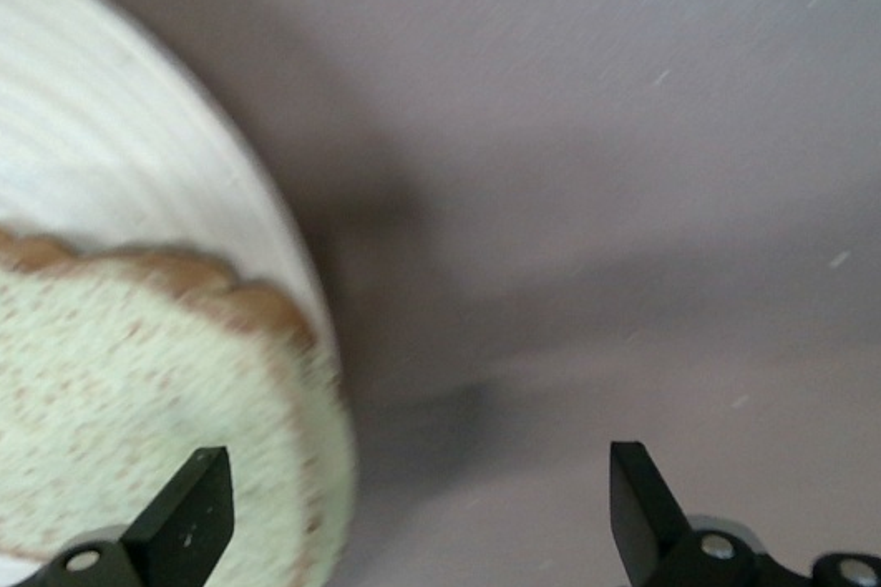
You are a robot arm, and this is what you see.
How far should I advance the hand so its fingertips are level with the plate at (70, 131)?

around 0.035 metres

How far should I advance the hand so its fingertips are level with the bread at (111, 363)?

around 0.022 metres

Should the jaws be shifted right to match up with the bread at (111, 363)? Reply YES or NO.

NO

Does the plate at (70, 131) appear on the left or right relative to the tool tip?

left

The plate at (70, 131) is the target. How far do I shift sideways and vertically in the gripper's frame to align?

0.105 metres left / 0.083 metres up

